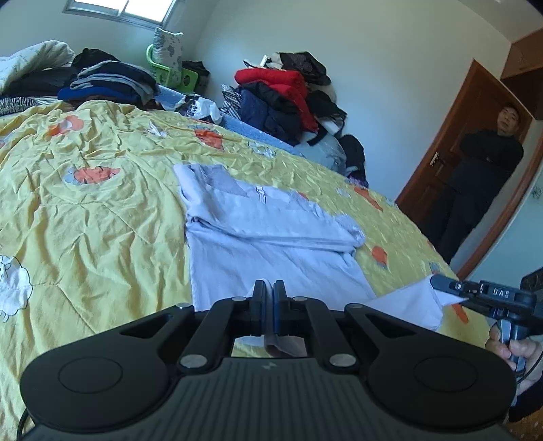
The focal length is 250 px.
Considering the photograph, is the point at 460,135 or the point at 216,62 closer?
the point at 460,135

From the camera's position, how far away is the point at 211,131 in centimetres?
66.6

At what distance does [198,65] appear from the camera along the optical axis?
2.146m

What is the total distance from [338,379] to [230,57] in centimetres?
272.6

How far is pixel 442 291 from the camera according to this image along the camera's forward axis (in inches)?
9.59

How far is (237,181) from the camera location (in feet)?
1.595

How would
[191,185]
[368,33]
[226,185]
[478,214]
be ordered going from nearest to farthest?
[191,185] → [226,185] → [478,214] → [368,33]

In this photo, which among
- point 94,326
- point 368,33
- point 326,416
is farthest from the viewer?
point 368,33

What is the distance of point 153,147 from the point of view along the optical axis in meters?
0.441

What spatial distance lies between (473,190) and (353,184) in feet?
3.187

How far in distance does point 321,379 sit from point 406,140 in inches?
91.83

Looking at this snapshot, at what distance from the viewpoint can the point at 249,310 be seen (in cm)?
9.8

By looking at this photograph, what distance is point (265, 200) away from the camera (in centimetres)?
46.9

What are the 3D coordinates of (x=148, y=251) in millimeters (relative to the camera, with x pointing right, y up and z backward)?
(-133, -28, -257)

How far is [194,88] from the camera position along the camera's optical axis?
2.046m

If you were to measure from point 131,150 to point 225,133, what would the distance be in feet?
1.215

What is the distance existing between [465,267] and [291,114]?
4.762ft

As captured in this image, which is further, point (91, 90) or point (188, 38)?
point (188, 38)

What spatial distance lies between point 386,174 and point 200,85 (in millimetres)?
1970

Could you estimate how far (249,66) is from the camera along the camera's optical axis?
1.754m

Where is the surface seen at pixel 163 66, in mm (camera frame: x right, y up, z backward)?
(-824, 1242, -1574)

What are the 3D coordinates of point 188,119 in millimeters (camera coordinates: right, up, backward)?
(-247, 327, -708)

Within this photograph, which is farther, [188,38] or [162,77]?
[188,38]
